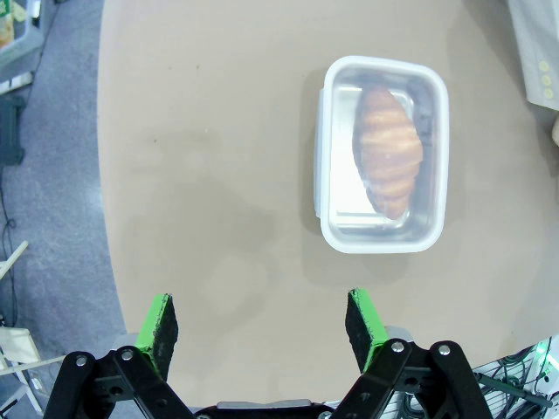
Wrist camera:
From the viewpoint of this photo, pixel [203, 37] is 318 mm away.
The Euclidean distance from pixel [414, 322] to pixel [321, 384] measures 157 mm.
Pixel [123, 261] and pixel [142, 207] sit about 76 mm from each other.
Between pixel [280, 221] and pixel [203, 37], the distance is 233 mm.
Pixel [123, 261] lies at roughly 366 mm from the camera.
